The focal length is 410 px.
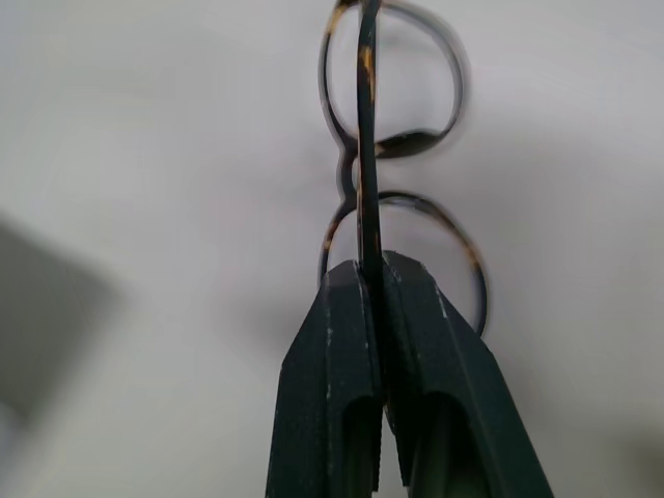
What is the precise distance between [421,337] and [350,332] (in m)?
0.011

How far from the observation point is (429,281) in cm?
7.5

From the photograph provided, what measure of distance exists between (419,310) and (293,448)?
0.029 m

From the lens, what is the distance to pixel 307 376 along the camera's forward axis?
0.062 m

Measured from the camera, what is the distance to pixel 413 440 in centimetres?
6.3

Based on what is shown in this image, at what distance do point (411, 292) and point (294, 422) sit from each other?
0.030m

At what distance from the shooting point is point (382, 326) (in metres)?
0.076

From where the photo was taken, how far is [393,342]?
0.226 feet

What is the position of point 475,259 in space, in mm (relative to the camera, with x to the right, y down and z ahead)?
(44, 4, 120)

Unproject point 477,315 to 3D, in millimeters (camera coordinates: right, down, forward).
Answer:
(42, 19, 114)

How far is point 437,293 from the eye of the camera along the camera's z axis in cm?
7.2

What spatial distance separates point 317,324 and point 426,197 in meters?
0.073

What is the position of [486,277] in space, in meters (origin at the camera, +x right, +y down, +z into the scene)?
(0.046, 0.009, 0.118)

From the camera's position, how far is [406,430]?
0.064 metres

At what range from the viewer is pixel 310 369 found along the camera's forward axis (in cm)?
6.3

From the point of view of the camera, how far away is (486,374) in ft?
0.202
